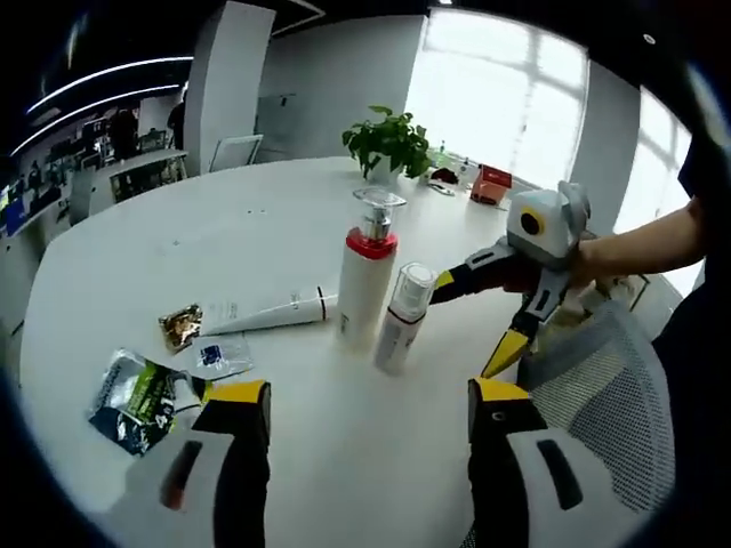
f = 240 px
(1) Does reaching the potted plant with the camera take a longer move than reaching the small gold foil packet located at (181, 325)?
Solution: yes
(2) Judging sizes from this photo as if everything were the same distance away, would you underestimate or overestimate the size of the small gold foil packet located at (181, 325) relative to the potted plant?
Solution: overestimate
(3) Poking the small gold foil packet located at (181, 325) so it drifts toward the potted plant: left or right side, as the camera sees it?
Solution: left
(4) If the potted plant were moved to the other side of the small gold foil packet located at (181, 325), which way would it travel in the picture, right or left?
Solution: left
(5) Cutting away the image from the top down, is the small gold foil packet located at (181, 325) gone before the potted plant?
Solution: no
